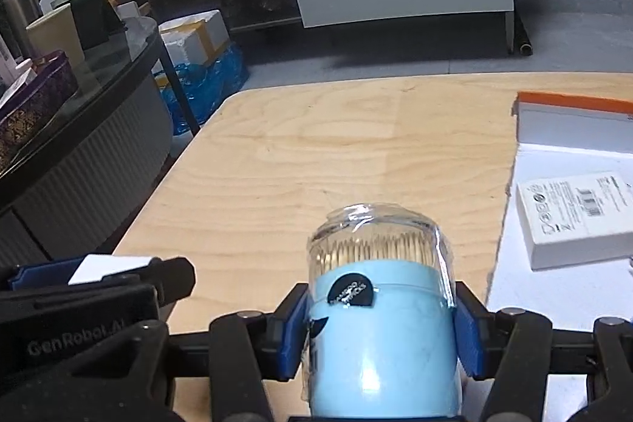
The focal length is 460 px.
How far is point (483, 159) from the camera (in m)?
0.356
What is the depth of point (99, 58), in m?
0.615
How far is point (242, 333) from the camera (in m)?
0.088
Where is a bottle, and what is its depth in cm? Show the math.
Position in the image: (381, 286)
Edges: (308, 311), (454, 311)
Span in pixels = 454 - 308 = 146 px
Real span ≈ 3.9 cm
Depth = focal length × real span / span in pixels = 460 × 3.9 / 146 = 12.3 cm
